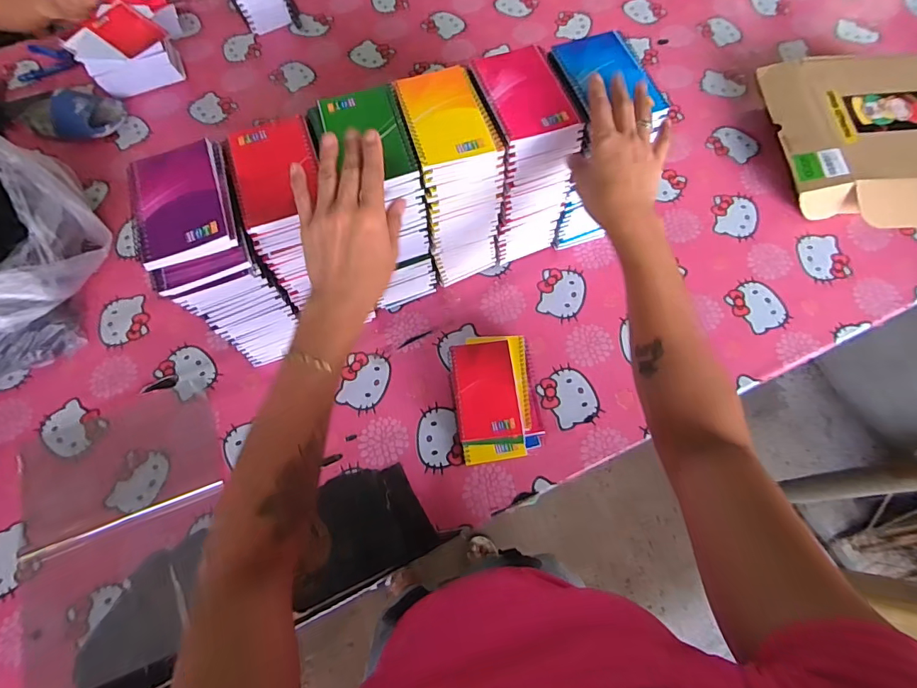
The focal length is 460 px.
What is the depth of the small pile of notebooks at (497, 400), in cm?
62.1
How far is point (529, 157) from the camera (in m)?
0.578
